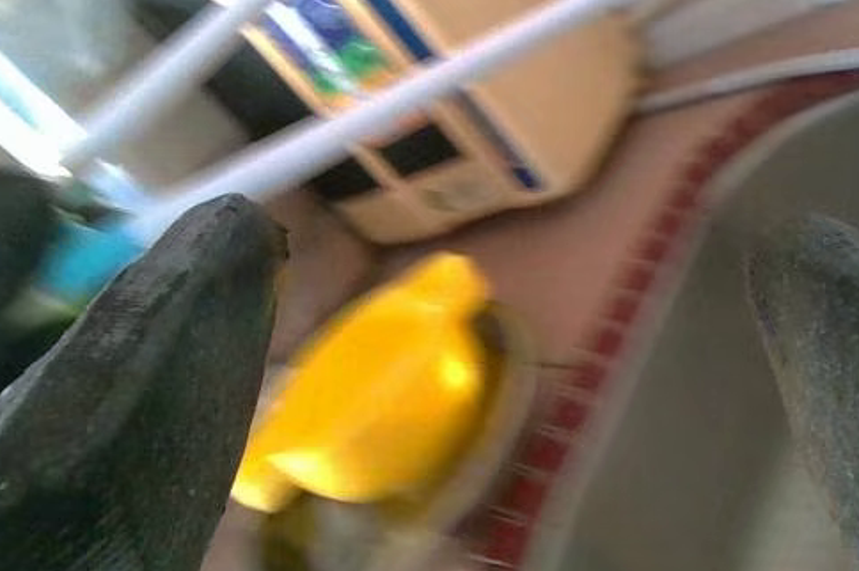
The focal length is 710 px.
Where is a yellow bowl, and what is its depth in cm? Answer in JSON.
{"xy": [380, 401], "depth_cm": 28.7}
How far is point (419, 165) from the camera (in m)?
0.442
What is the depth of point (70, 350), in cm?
6.4
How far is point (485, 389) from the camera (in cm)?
31.2
